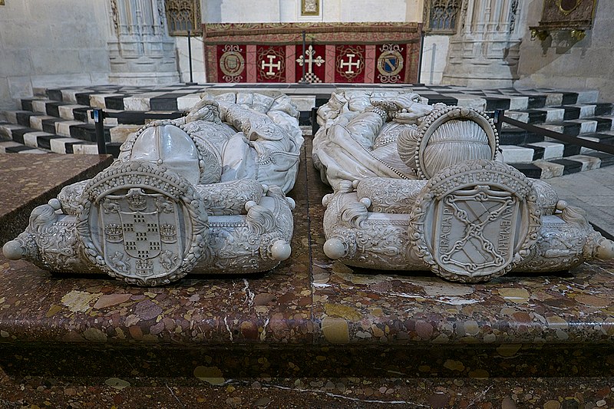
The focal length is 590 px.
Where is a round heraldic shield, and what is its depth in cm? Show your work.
Pixel: (143, 224)
Edges: (83, 195), (204, 255)
Size in the image = √((204 - 83)² + (255 - 195)²) = 135 px
True size ≈ 42.6 cm
Depth = focal length × true size / size in the image = 590 × 42.6 / 135 = 186.2 cm
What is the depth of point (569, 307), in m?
1.873
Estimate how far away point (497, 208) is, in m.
1.873
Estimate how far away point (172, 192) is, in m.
1.812
